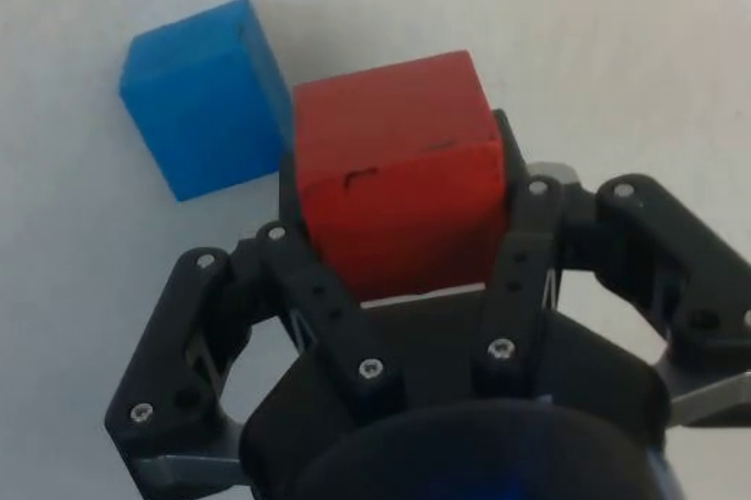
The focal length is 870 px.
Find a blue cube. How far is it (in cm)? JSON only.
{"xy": [203, 96], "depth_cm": 30.8}
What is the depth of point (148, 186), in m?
0.39
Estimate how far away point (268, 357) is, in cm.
44.9
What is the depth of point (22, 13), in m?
0.34
